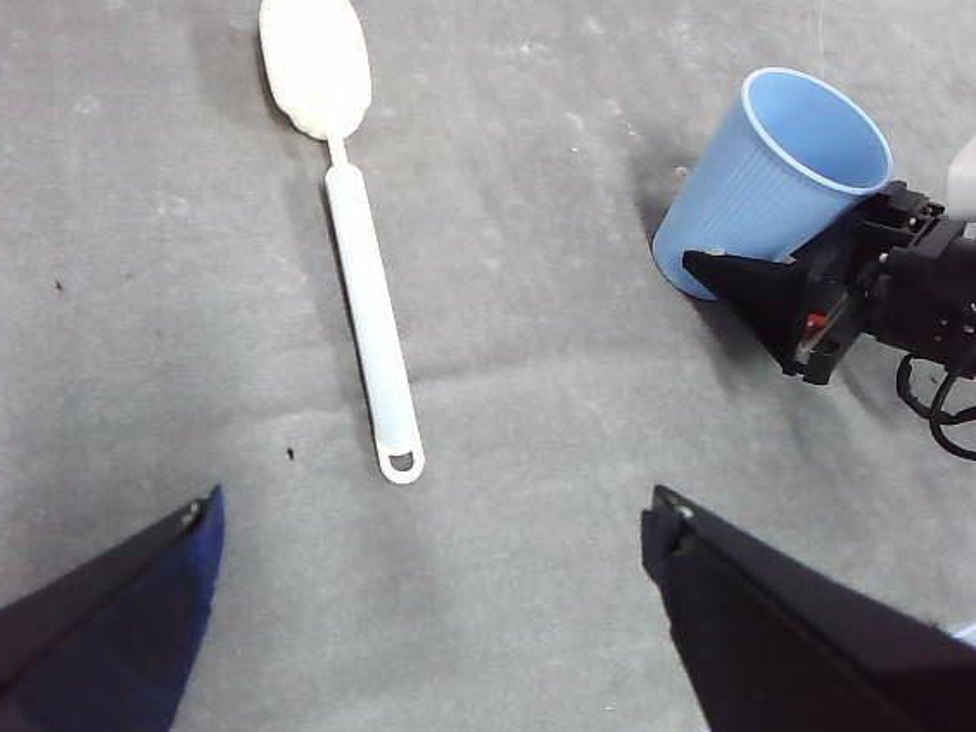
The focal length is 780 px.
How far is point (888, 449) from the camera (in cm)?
43.5
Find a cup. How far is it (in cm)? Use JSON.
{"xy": [728, 204], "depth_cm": 40.1}
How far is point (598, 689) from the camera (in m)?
0.32
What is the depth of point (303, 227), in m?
0.39
